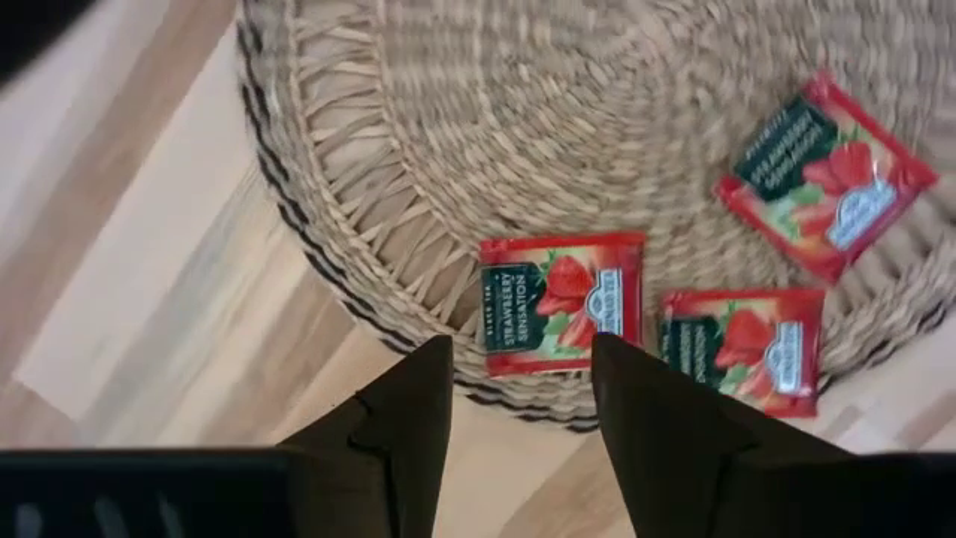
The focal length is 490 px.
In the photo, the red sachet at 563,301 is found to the right of the gripper.
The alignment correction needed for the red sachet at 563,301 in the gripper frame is 2.9 cm right and 3.4 cm down.
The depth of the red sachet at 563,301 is 22.9 cm.
